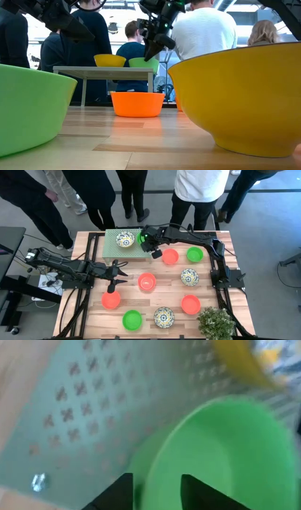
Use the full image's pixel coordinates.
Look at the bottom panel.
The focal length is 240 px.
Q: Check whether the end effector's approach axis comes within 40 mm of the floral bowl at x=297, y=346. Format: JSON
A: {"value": false}
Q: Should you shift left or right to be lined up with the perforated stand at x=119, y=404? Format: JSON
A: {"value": "left"}
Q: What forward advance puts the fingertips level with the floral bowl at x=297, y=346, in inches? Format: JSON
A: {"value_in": 2.0}
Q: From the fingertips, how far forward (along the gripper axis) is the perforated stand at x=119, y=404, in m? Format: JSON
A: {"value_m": 0.043}
